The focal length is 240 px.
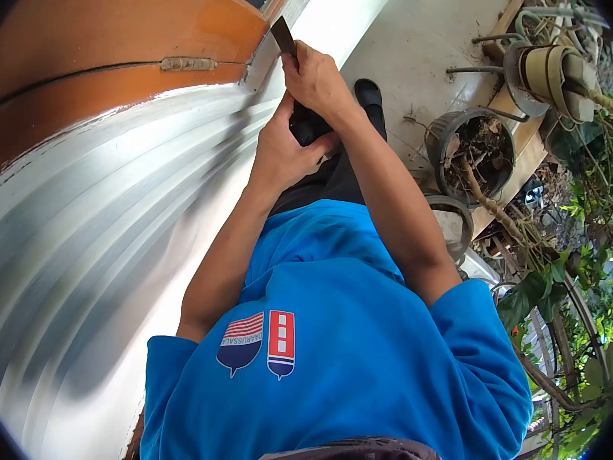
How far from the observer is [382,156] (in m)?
0.250

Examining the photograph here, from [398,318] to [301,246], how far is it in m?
0.197

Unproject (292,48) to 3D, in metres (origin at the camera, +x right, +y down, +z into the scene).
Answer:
(-0.018, -0.236, 0.242)

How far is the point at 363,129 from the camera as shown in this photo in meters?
0.241

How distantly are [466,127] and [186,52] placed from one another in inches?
31.99

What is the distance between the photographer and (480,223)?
1.043m

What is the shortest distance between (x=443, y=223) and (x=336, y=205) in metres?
0.476

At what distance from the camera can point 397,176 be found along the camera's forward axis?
0.841 ft

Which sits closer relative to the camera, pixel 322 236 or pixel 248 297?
pixel 248 297

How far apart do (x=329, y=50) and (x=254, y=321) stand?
27.03 inches

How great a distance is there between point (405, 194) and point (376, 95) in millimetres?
849

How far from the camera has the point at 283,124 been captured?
26.1cm

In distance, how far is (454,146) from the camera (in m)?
0.632

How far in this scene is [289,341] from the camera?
21.5 centimetres

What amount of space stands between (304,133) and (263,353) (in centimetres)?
24.9

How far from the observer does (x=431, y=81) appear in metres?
0.817

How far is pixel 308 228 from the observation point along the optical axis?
393 mm

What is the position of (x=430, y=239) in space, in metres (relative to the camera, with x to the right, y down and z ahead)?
(0.157, 0.013, 0.269)

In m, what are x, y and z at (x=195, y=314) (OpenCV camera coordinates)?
(-0.160, 0.123, 0.300)
